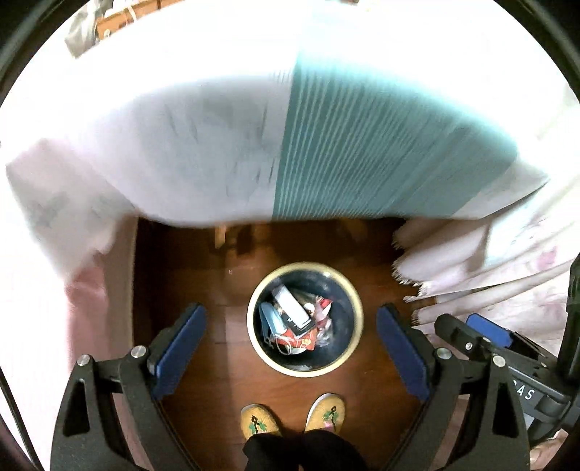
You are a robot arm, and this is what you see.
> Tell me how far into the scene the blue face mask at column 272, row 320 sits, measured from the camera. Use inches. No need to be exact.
20
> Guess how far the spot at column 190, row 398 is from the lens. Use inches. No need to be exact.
21
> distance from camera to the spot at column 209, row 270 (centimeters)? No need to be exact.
69
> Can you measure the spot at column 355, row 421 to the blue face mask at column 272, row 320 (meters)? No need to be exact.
0.48
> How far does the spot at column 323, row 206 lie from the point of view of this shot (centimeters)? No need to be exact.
19
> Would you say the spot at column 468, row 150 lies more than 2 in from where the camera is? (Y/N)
Y
